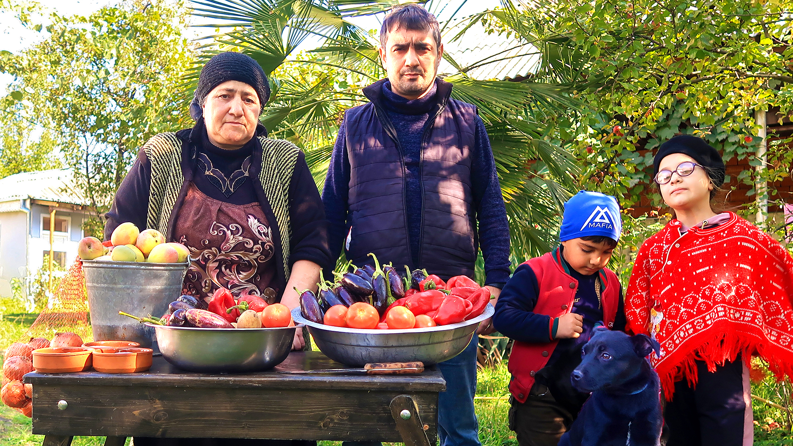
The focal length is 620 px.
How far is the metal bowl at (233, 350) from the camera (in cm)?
147.6
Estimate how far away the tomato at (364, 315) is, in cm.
153.1
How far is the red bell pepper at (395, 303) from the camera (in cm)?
163.4
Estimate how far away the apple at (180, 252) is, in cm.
179.1
